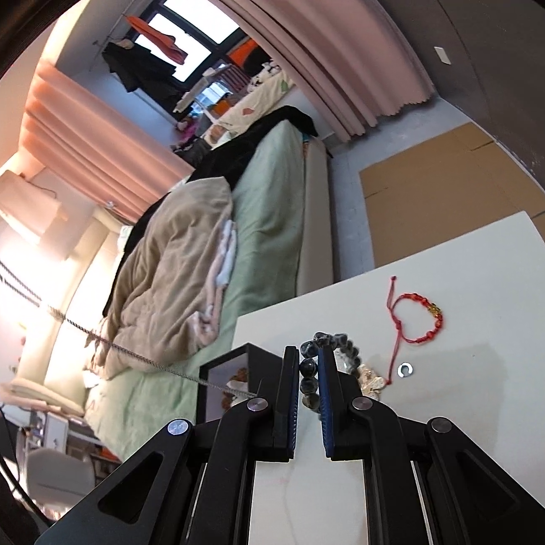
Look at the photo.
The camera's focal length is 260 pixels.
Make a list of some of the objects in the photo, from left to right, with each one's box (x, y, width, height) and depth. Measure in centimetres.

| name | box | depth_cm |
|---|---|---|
| bed | [83, 122, 249, 337] | 70.8 |
| beige blanket | [87, 178, 146, 201] | 61.6 |
| black garment | [103, 106, 215, 211] | 100.2 |
| black garment | [175, 137, 37, 31] | 159.6 |
| bed | [202, 70, 92, 77] | 126.7 |
| orange garment | [212, 98, 20, 19] | 152.9 |
| red braided bracelet | [387, 276, 56, 108] | 22.2 |
| metal ring | [397, 362, 16, 16] | 21.4 |

